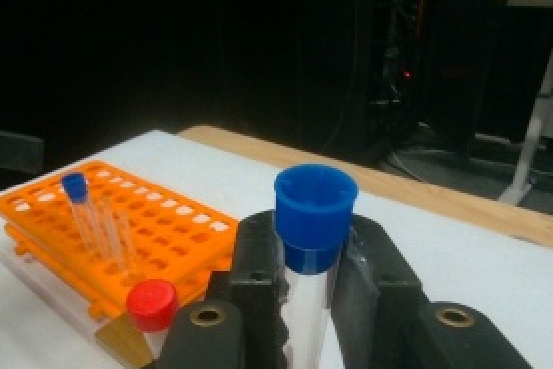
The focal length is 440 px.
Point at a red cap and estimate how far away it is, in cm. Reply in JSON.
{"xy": [152, 300], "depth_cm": 17.4}
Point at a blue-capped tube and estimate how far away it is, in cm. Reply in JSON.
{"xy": [314, 188], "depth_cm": 7.6}
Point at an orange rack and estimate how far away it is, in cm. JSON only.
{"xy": [182, 232], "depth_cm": 37.8}
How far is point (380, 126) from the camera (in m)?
1.88
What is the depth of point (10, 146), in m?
0.30
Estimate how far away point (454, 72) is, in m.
1.74
